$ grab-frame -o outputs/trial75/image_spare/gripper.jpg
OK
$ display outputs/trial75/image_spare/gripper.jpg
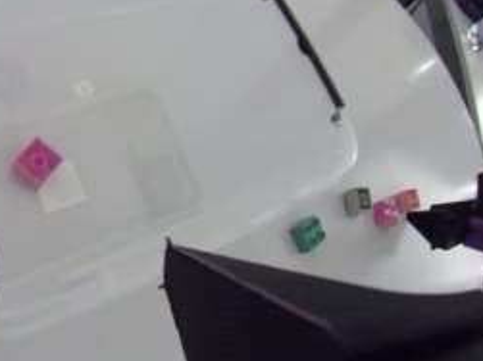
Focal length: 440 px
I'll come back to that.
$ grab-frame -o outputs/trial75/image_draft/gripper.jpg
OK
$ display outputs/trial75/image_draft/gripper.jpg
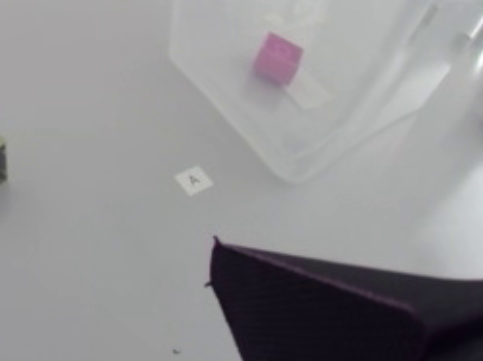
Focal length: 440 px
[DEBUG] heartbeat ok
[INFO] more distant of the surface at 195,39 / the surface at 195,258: The surface at 195,39.
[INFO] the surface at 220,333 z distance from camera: 7.7 inches.
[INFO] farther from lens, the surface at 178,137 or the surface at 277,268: The surface at 178,137.
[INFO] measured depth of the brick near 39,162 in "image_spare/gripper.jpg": 13.2 inches.
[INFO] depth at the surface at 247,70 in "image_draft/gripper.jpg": 9.8 inches.
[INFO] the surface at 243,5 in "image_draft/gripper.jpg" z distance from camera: 8.8 inches.
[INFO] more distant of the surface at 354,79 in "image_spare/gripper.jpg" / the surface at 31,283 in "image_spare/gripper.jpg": The surface at 354,79 in "image_spare/gripper.jpg".
